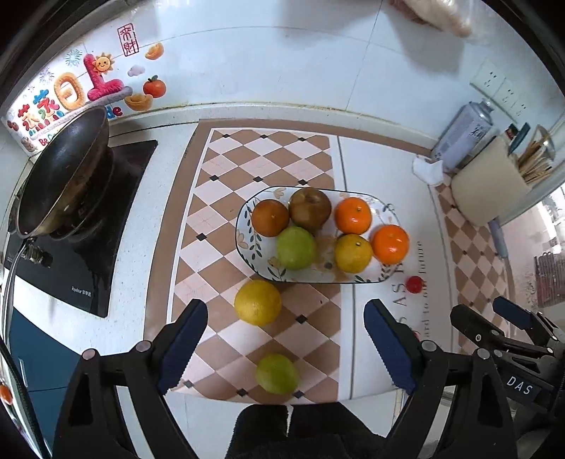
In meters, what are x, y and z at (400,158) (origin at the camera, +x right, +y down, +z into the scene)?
(0.284, -0.203, 0.449)

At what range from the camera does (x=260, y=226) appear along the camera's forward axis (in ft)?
0.995

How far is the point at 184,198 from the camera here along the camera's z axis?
36.4 centimetres

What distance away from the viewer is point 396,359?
7.1cm

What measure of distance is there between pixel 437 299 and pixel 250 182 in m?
0.424

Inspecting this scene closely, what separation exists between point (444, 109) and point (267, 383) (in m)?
0.665

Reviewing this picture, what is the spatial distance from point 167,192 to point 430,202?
1.841ft

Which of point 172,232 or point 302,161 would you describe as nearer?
point 172,232

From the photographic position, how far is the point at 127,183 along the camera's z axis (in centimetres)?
36.5

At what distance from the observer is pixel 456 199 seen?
16.16 inches

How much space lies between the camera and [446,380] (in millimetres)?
48

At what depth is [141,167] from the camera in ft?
1.256

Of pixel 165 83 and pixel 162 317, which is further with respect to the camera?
pixel 165 83

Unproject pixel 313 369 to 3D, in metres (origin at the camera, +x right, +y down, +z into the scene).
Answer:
(0.042, 0.192, 0.280)

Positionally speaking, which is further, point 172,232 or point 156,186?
point 156,186

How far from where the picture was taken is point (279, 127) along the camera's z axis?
445 mm

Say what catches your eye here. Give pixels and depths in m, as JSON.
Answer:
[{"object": "loose yellow citrus", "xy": [258, 302], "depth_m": 0.256}, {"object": "oval floral plate", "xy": [388, 274], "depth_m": 0.312}]

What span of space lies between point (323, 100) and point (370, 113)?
11.9 cm
